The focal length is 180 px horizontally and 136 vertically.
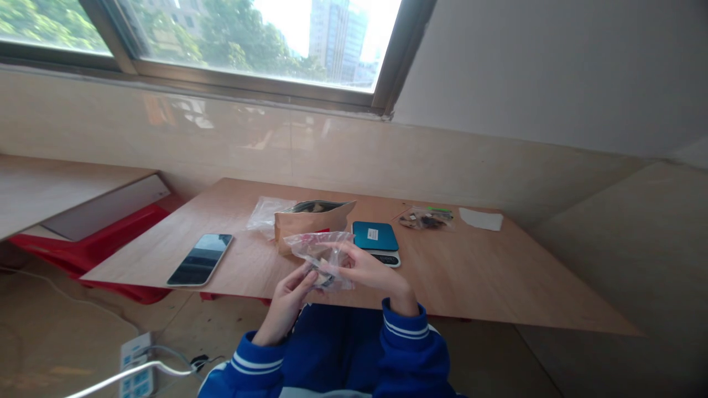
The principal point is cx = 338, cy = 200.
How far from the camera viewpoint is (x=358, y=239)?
506mm

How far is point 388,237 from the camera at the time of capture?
1.739ft

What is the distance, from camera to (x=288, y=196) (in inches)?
26.86

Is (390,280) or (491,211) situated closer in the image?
(390,280)

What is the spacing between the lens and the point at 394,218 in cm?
63.5

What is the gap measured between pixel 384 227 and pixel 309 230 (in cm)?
29.0

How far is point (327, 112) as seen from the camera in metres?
0.54

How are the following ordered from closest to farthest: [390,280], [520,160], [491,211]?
[390,280]
[520,160]
[491,211]

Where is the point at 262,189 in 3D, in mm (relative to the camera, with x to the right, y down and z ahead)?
(-304, -56, 707)

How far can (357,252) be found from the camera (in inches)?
11.18

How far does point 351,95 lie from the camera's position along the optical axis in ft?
1.65

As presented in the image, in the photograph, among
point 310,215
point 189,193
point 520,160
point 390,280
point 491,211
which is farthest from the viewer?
point 189,193

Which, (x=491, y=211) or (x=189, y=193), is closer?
(x=491, y=211)

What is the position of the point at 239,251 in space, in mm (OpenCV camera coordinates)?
(-258, 178, 461)

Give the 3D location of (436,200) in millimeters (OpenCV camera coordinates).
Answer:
(421, 3, 754)

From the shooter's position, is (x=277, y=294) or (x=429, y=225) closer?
(x=277, y=294)

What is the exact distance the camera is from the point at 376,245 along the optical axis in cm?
49.0

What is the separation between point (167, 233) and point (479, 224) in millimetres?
1005

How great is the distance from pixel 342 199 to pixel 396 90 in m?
0.49

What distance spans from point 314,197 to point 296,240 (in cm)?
42.9

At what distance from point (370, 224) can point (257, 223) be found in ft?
1.11

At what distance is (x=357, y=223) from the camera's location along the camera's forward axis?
1.886 ft

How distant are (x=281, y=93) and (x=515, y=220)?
3.589ft
